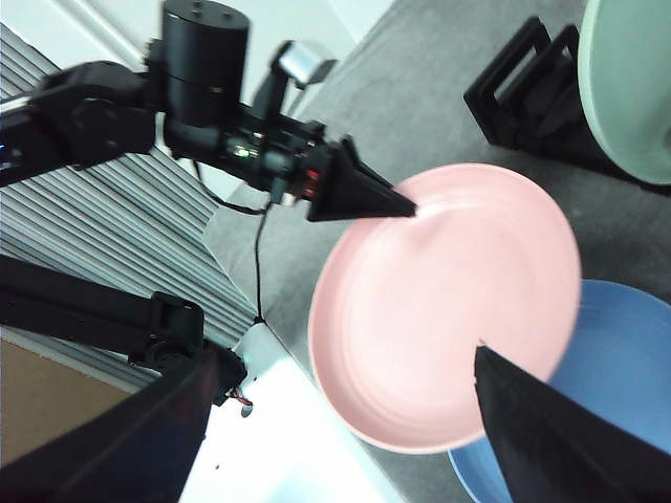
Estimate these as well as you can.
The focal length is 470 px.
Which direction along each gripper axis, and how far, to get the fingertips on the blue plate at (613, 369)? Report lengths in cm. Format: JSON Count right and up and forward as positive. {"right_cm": 20.0, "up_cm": -13.9, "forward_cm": 19.3}
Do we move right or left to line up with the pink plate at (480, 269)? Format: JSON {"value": "right"}
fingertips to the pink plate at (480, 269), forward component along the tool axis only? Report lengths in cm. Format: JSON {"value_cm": 19.8}
